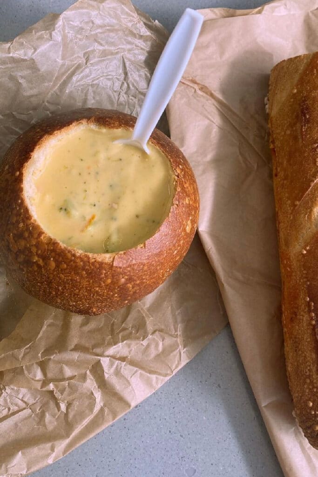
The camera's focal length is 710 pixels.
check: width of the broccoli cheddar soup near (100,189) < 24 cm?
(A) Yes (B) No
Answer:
A
